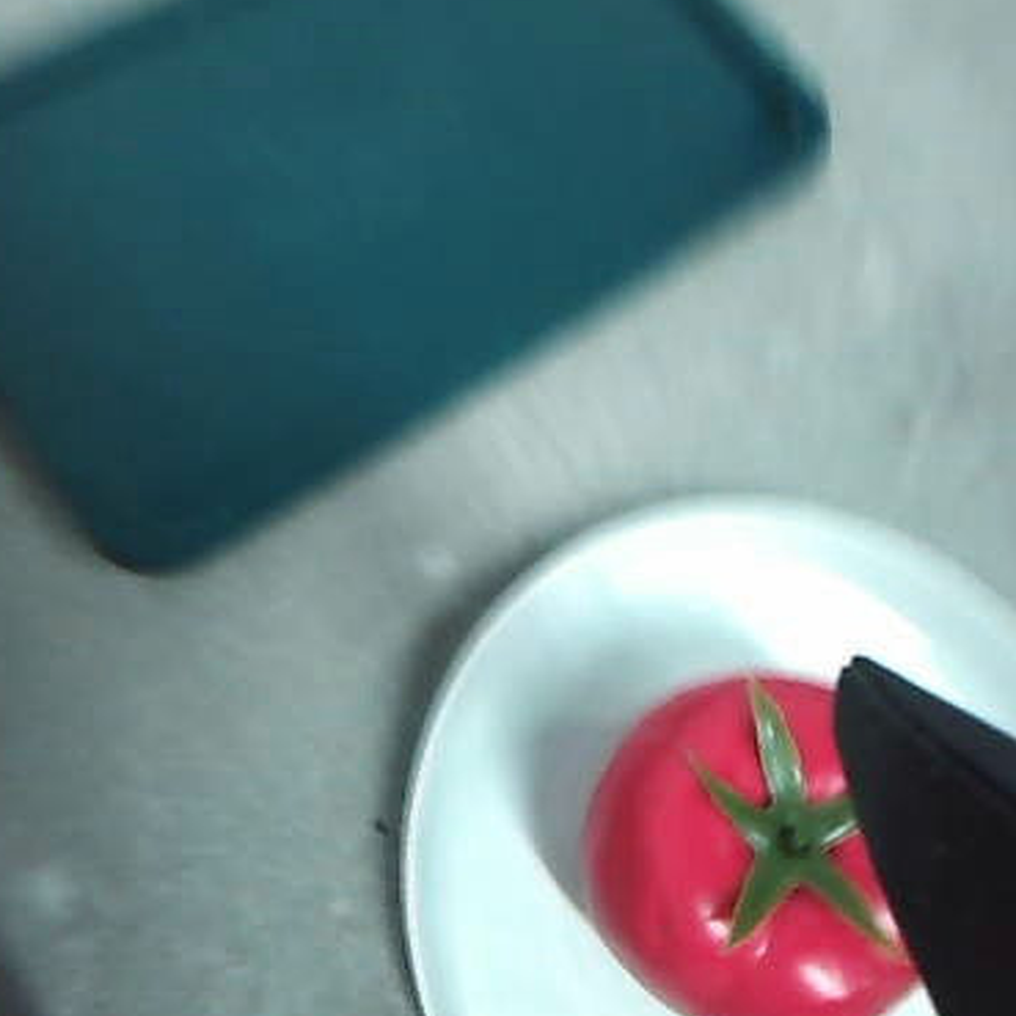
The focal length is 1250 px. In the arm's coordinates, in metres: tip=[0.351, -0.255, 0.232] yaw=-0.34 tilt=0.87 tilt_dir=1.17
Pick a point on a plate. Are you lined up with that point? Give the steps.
Plate: at (678, 596)
Going straight down, the gripper lands at: (331, 935)
Gap right in the picture ≈ 0.093 m
Gap up in the picture ≈ 0.083 m
Picture right, in the arm's axes = (cos(yaw), sin(yaw)) = (cos(-0.34), sin(-0.34)) = (0.943, -0.333)
Picture up, in the arm's axes = (-sin(yaw), cos(yaw)) = (0.333, 0.943)
Move = gap right · picture right + gap up · picture up = 0.093 · (0.943, -0.333) + 0.083 · (0.333, 0.943) = (0.115, 0.047) m
New position = tip + move = (0.351, -0.255) + (0.115, 0.047) = (0.466, -0.208) m
Distance to move = √(0.115² + 0.047²) = 0.124 m
Lined up (within 0.02 m)? 0.124 ≥ 0.02, so no
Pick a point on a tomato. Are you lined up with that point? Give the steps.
Tomato: at (733, 885)
Going straight down, the gripper lands at: (331, 935)
Gap right in the picture ≈ 0.085 m
Gap up in the picture ≈ 0.005 m
Picture right, in the arm's axes = (cos(yaw), sin(yaw)) = (cos(-0.34), sin(-0.34)) = (0.943, -0.333)
Picture up, in the arm's axes = (-sin(yaw), cos(yaw)) = (0.333, 0.943)
Move = gap right · picture right + gap up · picture up = 0.085 · (0.943, -0.333) + 0.005 · (0.333, 0.943) = (0.082, -0.024) m
New position = tip + move = (0.351, -0.255) + (0.082, -0.024) = (0.433, -0.279) m
Distance to move = √(0.082² + (-0.024)²) = 0.085 m
Lined up (within 0.02 m)? 0.085 ≥ 0.02, so no
